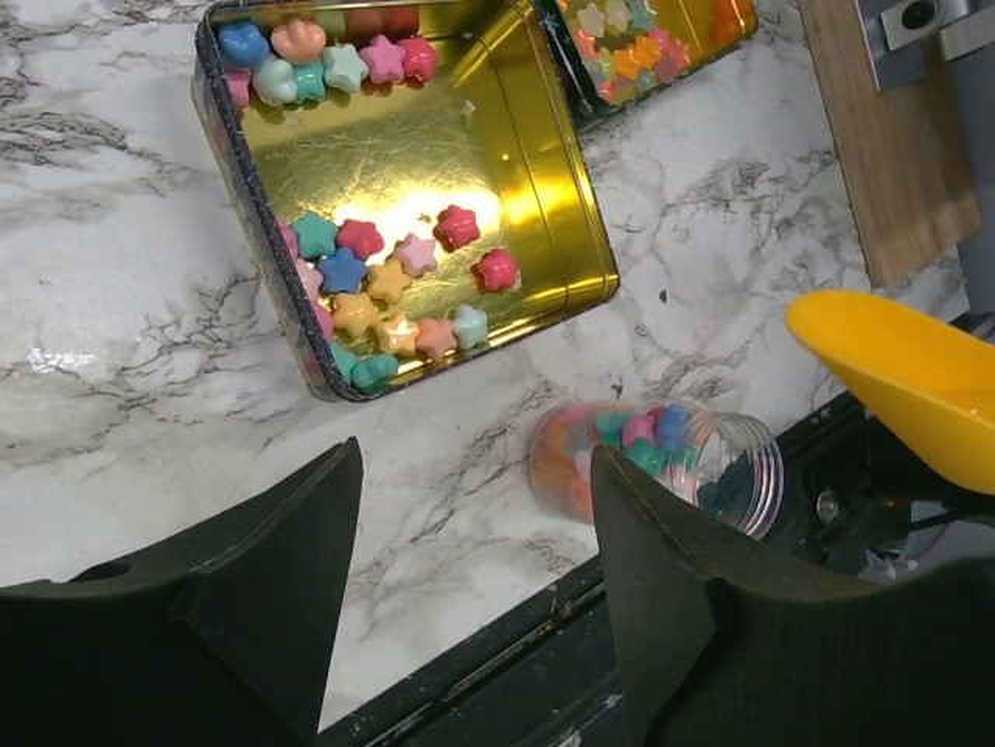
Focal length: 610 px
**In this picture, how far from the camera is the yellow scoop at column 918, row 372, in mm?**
227mm.

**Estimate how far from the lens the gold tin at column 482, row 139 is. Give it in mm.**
354mm.

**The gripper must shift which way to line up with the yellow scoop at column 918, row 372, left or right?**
Right.

